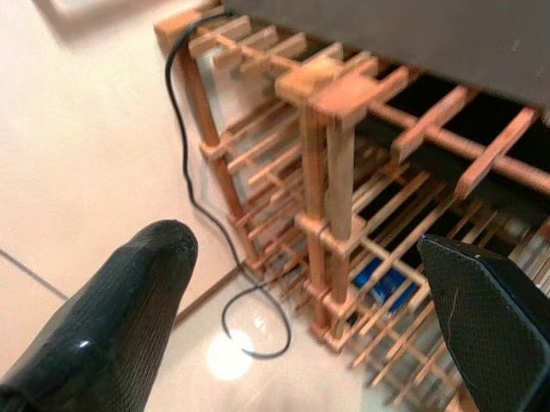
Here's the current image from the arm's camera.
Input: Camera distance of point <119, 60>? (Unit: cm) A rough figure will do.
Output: 38 cm
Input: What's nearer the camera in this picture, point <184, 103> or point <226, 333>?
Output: point <184, 103>
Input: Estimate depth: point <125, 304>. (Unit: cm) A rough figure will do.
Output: 6 cm
